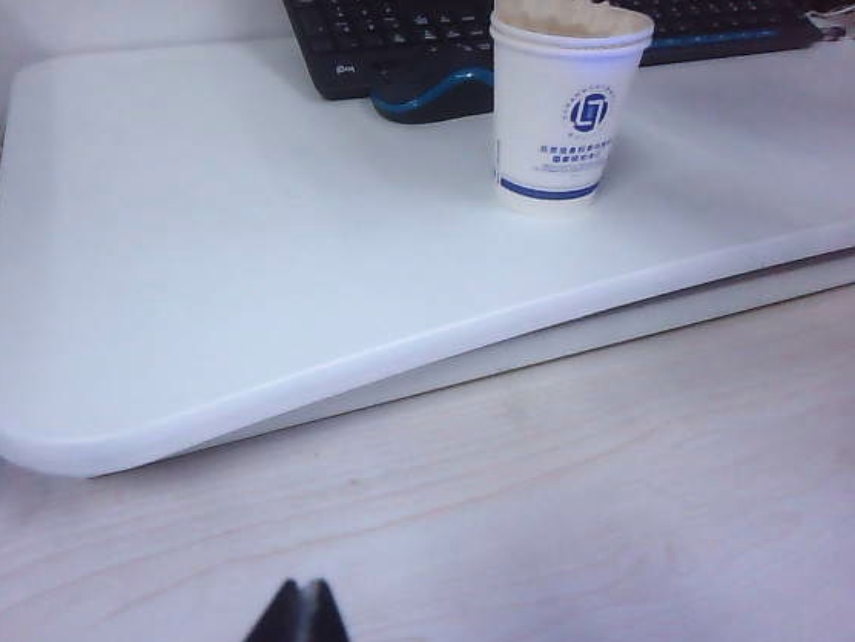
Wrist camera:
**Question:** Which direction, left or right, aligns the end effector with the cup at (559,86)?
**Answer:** right

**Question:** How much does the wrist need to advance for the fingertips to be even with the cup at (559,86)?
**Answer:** 0.254 m

